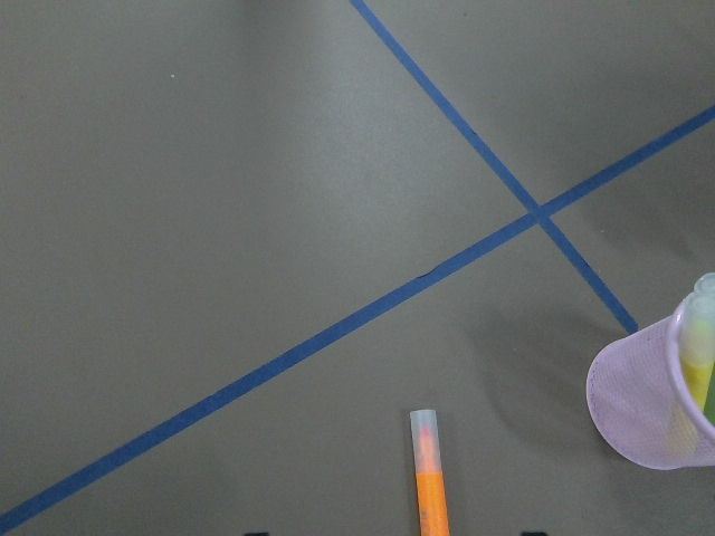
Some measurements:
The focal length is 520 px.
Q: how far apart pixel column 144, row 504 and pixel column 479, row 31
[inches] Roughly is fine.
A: Approximately 17 inches.
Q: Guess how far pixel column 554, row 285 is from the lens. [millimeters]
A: About 356 millimeters.
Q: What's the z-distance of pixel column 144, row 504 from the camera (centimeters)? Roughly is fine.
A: Depth: 29 centimeters.
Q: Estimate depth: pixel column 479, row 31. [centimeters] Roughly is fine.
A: I'd estimate 44 centimeters.
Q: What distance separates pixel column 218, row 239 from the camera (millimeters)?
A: Estimated at 358 millimeters.
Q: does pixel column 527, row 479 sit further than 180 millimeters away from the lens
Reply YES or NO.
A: YES
